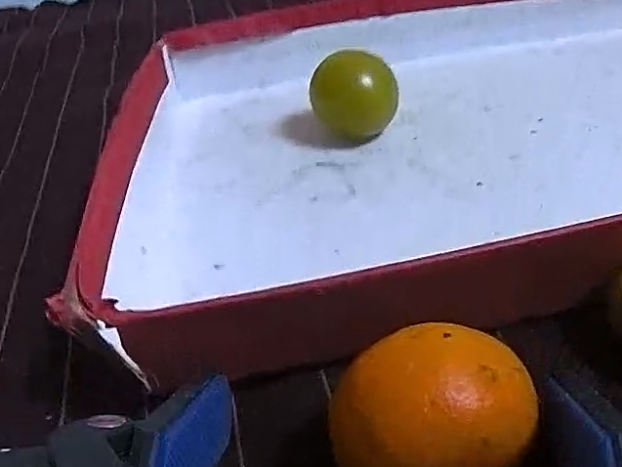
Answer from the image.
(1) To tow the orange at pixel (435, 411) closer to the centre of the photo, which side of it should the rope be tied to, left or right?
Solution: left
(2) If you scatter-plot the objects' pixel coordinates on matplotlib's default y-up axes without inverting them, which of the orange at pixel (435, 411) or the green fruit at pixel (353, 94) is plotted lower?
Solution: the green fruit
